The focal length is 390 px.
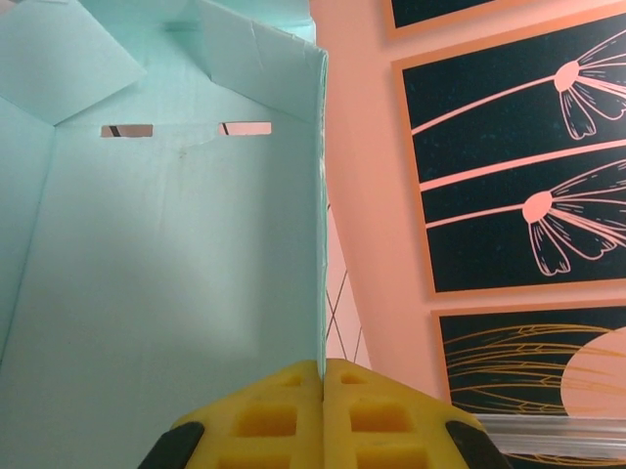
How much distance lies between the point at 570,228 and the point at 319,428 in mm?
525

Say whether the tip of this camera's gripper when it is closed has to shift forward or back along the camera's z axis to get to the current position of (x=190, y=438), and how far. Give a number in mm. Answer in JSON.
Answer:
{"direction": "back", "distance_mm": 34}

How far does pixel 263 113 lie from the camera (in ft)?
0.53

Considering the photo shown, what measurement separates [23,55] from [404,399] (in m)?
0.16

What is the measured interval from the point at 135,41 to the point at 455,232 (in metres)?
0.44

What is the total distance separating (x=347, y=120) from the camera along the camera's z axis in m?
0.47

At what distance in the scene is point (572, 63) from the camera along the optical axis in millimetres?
400

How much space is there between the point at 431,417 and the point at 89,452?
5.11 inches

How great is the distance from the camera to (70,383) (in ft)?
0.46

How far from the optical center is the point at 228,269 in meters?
0.15

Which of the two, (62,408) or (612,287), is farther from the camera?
(612,287)

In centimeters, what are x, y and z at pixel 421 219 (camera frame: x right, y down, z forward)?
(14.4, -2.6, 51.3)

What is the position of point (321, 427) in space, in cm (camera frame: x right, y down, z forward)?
(0.1, 3.0, 6.2)

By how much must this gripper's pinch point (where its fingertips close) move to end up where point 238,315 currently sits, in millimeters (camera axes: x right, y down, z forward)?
(-29, -7, 47)

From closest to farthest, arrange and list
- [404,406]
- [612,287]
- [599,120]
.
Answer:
[404,406] → [599,120] → [612,287]

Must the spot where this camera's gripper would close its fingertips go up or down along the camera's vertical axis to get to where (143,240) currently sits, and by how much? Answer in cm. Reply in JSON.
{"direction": "up", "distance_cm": 3.4}

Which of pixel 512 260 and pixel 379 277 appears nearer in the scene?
pixel 512 260

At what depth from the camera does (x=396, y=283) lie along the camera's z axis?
1.857 ft

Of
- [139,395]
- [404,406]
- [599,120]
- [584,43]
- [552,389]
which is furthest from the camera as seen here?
[552,389]

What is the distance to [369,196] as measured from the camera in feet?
1.69

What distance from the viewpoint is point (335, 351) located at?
44.4 cm

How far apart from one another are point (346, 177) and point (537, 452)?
0.53 metres

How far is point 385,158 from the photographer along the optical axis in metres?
0.49

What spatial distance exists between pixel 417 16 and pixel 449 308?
38.5cm

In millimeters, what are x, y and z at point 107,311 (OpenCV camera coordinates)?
(-78, 27, 145)

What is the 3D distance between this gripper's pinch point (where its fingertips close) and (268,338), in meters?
0.04

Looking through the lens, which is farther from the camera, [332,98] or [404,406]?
[332,98]
